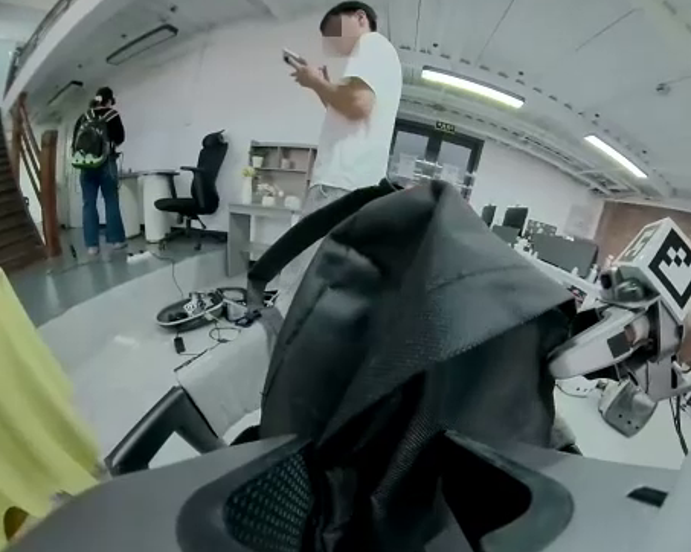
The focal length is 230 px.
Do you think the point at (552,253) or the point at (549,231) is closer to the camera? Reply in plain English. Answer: Weighing the point at (552,253) against the point at (549,231) for camera distance, the nearer is the point at (552,253).
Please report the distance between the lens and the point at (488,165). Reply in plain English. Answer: The depth of the point at (488,165) is 3.72 metres.
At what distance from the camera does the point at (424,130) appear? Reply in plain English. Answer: Relative to the camera, the point at (424,130) sits at a depth of 3.96 metres.
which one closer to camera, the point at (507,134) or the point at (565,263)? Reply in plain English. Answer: Comparing the point at (507,134) with the point at (565,263), the nearer to the camera is the point at (565,263).
